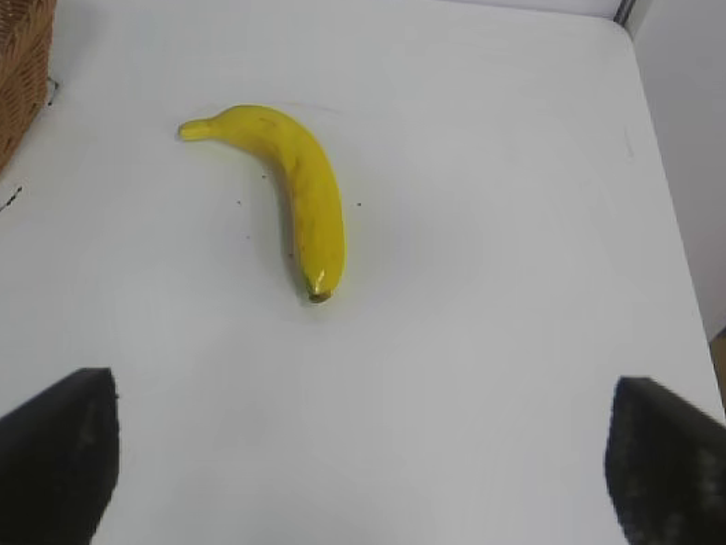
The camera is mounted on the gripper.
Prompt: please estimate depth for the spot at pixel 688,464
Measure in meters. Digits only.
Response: 0.098

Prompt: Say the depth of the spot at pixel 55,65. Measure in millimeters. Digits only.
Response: 565

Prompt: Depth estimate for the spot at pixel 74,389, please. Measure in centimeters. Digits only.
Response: 10.7

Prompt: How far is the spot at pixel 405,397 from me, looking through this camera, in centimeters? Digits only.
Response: 41.0

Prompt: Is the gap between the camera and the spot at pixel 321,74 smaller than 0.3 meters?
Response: no

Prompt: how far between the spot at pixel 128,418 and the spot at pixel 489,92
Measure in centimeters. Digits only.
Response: 37.1

